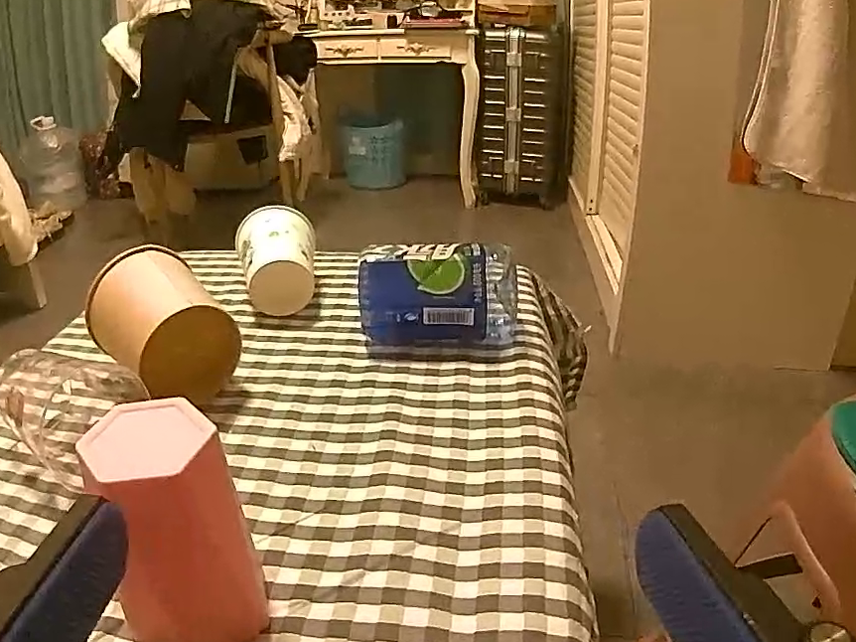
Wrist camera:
Can I get the width of the white paper cup at column 276, row 240? Reply in plain English.

Probably around 61 mm.

I want the one farther from the camera, the pink hexagonal cup at column 194, row 594 or the white paper cup at column 276, row 240. Reply in plain English.

The white paper cup lies farther out.

